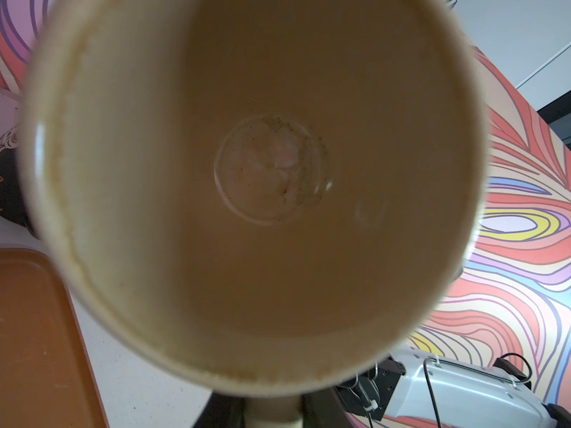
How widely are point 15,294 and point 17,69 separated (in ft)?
1.041

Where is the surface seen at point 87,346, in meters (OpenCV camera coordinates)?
(-0.225, 0.141, 0.260)

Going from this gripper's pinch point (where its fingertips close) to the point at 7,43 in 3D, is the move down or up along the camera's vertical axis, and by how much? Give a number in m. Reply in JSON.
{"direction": "up", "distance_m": 0.264}

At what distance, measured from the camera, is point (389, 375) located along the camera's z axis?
24.7 cm

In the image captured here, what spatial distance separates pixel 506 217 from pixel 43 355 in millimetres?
903

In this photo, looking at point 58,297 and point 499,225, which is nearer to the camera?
point 58,297

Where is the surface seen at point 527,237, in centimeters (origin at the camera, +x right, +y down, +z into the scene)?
(59.6, 5.3, 62.9)

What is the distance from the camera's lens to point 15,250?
228mm

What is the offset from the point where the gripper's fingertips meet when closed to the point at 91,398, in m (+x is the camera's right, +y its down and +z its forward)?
(-0.193, 0.127, 0.140)

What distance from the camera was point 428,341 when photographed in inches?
24.94

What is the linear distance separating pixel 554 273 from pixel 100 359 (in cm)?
92.6

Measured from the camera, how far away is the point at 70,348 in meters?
0.239

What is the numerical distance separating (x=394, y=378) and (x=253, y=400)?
0.807ft

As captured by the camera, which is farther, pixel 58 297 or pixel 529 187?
pixel 529 187

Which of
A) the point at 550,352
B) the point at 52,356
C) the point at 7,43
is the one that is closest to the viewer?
the point at 52,356

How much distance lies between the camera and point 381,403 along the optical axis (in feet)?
0.813

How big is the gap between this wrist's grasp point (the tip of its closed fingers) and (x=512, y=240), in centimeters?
78.4

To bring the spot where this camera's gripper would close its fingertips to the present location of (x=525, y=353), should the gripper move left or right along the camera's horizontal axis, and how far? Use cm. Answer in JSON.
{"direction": "right", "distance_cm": 57.4}

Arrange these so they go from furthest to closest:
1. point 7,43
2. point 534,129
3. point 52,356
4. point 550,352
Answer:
point 534,129 → point 550,352 → point 7,43 → point 52,356

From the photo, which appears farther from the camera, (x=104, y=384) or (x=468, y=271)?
(x=468, y=271)

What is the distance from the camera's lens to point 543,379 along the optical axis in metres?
0.599

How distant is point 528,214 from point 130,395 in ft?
2.920

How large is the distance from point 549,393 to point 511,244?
324 millimetres

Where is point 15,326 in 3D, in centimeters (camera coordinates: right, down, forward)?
(-25.0, 9.7, 20.6)

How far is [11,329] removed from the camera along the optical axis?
203mm

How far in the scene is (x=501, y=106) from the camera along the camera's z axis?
26.32 inches

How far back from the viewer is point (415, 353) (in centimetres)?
28.8
